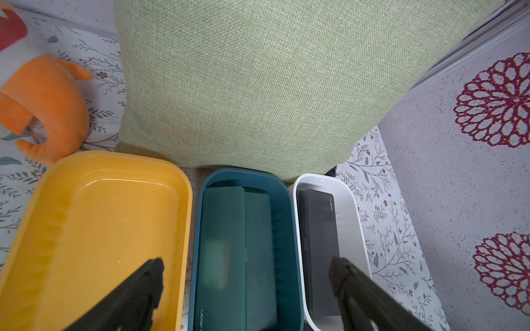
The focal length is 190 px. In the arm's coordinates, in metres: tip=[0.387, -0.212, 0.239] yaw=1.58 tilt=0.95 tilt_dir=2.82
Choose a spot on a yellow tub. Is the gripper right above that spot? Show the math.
Yellow tub: at (86, 229)
Going straight down, the gripper lands at: (197, 257)
Offset right in the picture ≈ -0.139 m
Offset up in the picture ≈ 0.031 m
Picture right, in the arm's axes = (cos(yaw), sin(yaw)) = (cos(1.58), sin(1.58)) = (-0.009, 1.000)
Picture up, in the arm's axes = (-sin(yaw), cos(yaw)) = (-1.000, -0.009)
Move = offset right × picture right + offset up × picture up = -0.139 × (-0.009, 1.000) + 0.031 × (-1.000, -0.009) = (-0.030, -0.139) m
Goal = tip + move = (0.387, -0.212) + (-0.030, -0.139) = (0.357, -0.351) m
Length of the move = √((-0.030)² + (-0.139)²) = 0.142 m
Lined up (within 0.02 m)? 0.142 ≥ 0.02, so no
